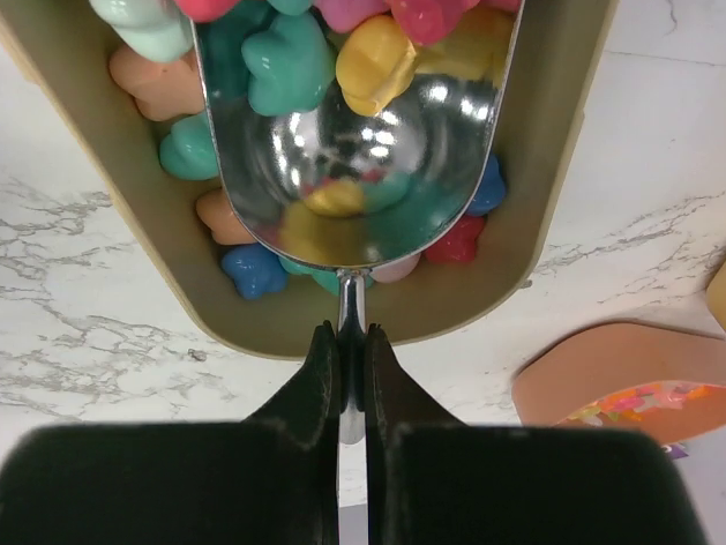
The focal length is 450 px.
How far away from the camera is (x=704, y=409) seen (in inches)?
13.88

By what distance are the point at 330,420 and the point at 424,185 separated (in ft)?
0.20

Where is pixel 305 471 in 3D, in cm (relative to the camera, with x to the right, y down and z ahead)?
(-0.6, 2.0, 4.5)

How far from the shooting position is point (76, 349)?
0.20 meters

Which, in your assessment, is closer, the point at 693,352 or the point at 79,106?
the point at 79,106

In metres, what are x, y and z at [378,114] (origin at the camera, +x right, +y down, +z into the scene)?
(0.003, -0.035, 0.100)

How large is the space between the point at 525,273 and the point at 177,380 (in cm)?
18.7

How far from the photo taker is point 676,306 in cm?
27.1

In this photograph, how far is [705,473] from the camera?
457mm

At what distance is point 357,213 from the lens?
4.40 inches

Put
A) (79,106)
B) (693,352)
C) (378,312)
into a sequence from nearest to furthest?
1. (79,106)
2. (378,312)
3. (693,352)

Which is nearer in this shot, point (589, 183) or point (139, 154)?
point (139, 154)

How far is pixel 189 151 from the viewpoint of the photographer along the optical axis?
105 millimetres

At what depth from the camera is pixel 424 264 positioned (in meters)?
0.16

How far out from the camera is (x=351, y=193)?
0.358ft

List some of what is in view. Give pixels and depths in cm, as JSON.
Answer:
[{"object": "tray", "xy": [135, 200], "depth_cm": 9.7}, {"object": "silver scoop", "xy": [353, 122], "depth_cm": 10.1}]

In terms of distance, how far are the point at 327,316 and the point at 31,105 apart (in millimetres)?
104

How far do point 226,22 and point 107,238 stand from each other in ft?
0.34
